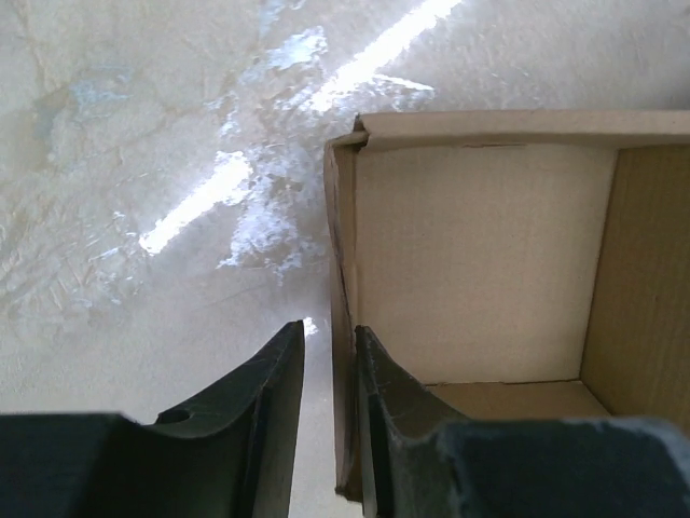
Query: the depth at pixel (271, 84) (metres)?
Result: 0.148 metres
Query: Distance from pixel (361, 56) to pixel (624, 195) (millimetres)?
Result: 106 millimetres
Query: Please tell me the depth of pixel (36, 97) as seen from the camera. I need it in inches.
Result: 5.8 inches
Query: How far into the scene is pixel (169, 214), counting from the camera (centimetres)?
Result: 16.1 centimetres
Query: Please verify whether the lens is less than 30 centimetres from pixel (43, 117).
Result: yes
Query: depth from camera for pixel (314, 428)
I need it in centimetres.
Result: 19.1 centimetres
